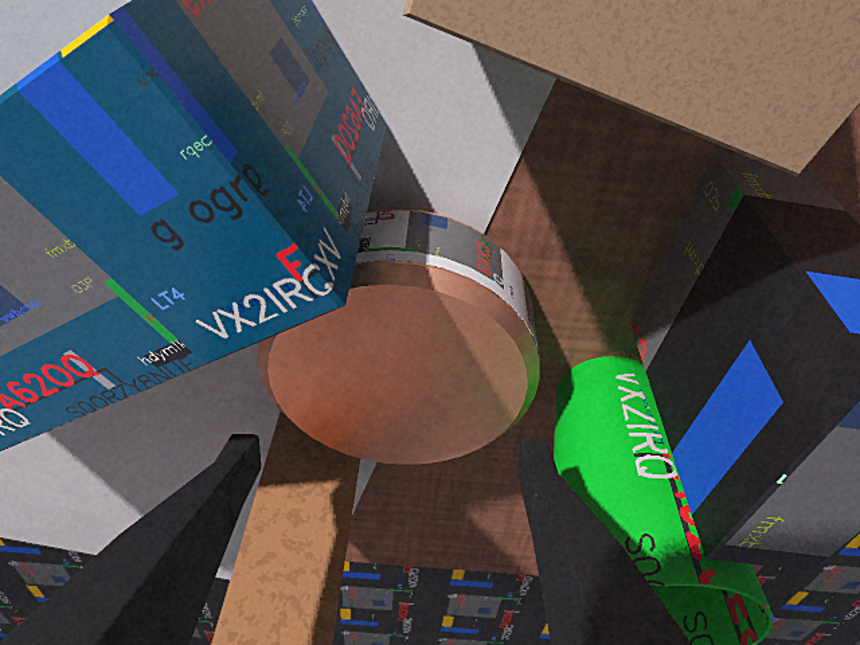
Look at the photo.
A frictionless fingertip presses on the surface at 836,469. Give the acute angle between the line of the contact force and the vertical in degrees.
0
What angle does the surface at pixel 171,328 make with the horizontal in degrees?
0
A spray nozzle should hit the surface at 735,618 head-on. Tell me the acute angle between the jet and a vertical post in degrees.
88
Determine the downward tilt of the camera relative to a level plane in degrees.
49
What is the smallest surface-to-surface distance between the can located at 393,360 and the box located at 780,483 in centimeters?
3
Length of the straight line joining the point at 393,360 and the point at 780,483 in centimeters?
10
